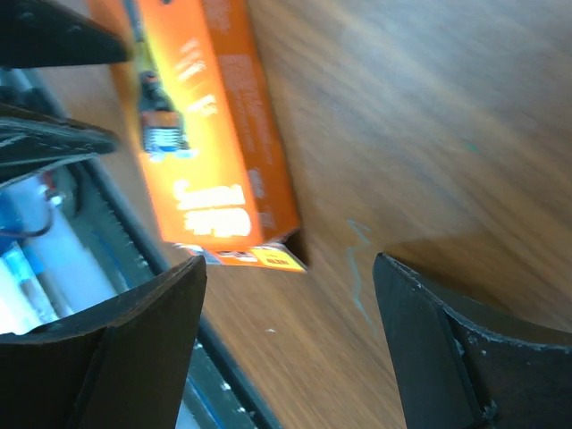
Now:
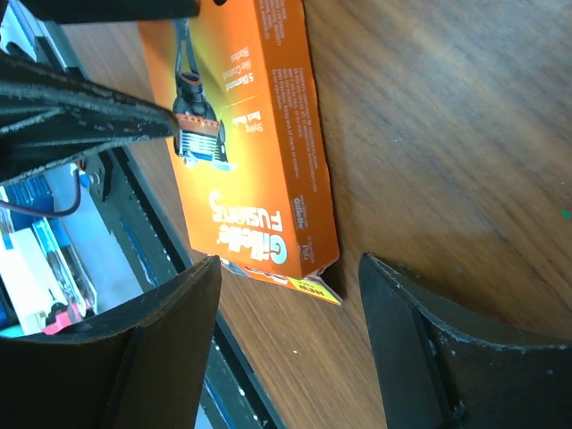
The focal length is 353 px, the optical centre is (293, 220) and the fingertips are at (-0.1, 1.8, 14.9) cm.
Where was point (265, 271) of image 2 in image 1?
[234, 250]
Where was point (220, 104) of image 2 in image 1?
[177, 94]
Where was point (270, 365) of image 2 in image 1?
[250, 351]
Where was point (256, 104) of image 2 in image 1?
[208, 88]
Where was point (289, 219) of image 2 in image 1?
[247, 190]
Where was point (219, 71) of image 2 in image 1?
[172, 64]
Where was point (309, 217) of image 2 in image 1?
[266, 187]
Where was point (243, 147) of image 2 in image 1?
[202, 132]
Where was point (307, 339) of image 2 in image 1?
[280, 314]
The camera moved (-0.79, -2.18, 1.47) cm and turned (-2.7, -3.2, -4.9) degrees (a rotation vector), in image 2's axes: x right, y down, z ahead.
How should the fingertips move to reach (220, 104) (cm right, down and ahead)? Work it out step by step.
In image 1: (177, 94)
Lens distortion: small
Without the rotation = (177, 94) rotated by (2.7, 3.2, 4.9) degrees = (208, 68)
Shift in y = 68 − 104 = -36 px
Pixels from centre = 68 − 220 = -152 px
Depth = (focal length × move down − pixels from centre × move ahead) / shift = (353 × (-2.18) − (-152) × 1.47) / (-36) = (-769.54 − (-223.44)) / (-36) = -546.1 / (-36) = 15.2 cm
Right of the camera = (x − centre x) × depth / focal length = (220 − 293) × 15.2 / 353 = -3.1 cm
Down from the camera = (y − centre y) × depth / focal length = (104 − 220) × 15.2 / 353 = -5.0 cm
From the fingertips = (right, down, depth) − fingertips = (-3.1, -5.0, 15.2) − (-0.1, 1.8, 14.9) = (-3.0, -6.8, 0.3) cm
Between the fingers? no
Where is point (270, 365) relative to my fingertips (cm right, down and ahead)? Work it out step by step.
In image 1: (250, 351)
Lens distortion: small
Without the rotation = (250, 351) rotated by (2.7, 3.2, 4.9) degrees = (260, 328)
Shift in y = 328 − 365 = -37 px
Pixels from centre = 328 − 220 = 108 px
Depth = (focal length × move down − pixels from centre × move ahead) / shift = (353 × (-2.18) − 108 × 1.47) / (-37) = (-769.54 − 158.76) / (-37) = -928.3 / (-37) = 25.1 cm
Right of the camera ≈ -1.6 cm
Down from the camera ≈ 10.5 cm
From the fingertips = (right, down, depth) − fingertips = (-1.6, 10.5, 25.1) − (-0.1, 1.8, 14.9) = (-1.5, 8.7, 10.2) cm
Between the fingers? no
